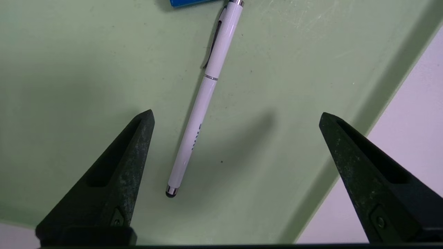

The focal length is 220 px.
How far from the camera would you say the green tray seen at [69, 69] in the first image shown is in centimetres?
approximately 13.4 cm
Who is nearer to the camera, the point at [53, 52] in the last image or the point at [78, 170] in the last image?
the point at [53, 52] in the last image
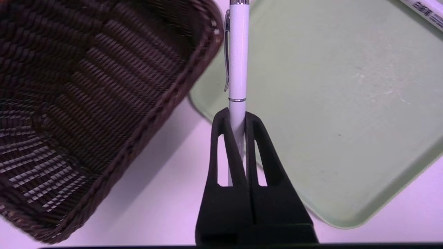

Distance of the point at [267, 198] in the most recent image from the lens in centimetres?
approximately 7.6 cm
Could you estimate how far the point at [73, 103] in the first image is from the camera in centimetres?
approximately 14.0 cm
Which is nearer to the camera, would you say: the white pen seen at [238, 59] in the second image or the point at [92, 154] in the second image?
the white pen seen at [238, 59] in the second image
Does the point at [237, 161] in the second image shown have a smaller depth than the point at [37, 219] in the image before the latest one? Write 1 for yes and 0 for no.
1
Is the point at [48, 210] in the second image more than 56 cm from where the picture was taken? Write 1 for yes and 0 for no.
0
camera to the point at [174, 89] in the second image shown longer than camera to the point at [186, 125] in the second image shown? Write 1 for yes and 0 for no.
0
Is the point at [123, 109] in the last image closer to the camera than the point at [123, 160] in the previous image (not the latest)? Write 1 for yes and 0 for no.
0
